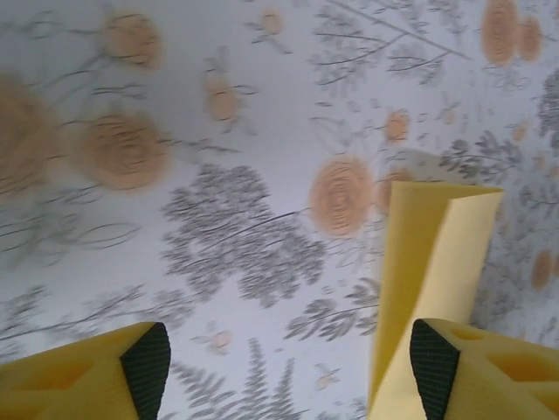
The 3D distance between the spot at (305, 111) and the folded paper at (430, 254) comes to 10 centimeters.
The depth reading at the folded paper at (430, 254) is 19 centimeters.
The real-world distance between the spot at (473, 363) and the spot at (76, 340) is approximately 13 centimeters.
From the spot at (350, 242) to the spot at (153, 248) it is 10 centimeters.
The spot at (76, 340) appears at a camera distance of 12 centimeters.
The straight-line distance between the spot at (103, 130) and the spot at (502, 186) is 27 centimeters.
